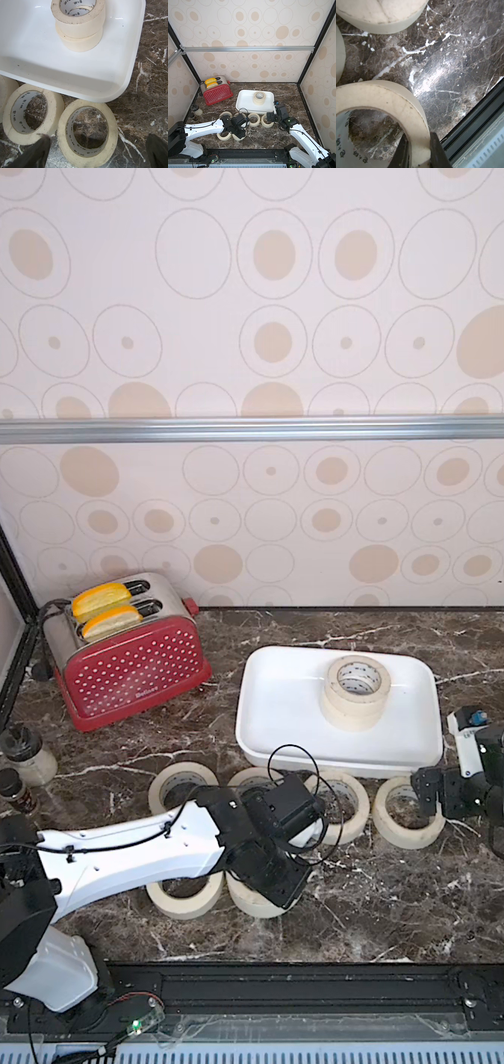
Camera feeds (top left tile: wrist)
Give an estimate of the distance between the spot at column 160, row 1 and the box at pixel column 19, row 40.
Just about 0.427 metres.
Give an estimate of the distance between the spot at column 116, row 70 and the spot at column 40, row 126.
Just about 0.195 metres.
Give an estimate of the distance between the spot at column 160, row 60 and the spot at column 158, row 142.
Just about 0.213 metres.
